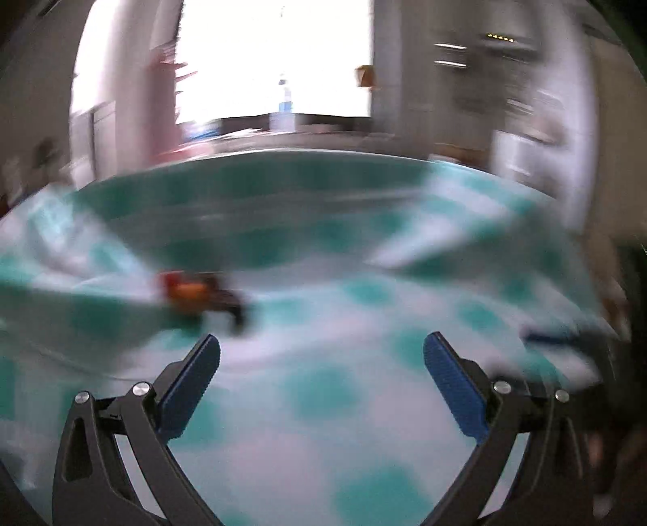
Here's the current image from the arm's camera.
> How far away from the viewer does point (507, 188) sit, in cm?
Looks like 38 cm.
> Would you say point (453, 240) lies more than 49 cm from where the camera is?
no
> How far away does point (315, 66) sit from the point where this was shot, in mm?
Roughly 891 mm from the viewpoint.
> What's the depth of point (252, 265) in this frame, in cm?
It's about 33 cm away.
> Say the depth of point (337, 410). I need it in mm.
175 mm from the camera.
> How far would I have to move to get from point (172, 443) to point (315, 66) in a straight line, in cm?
They're about 131 cm apart.
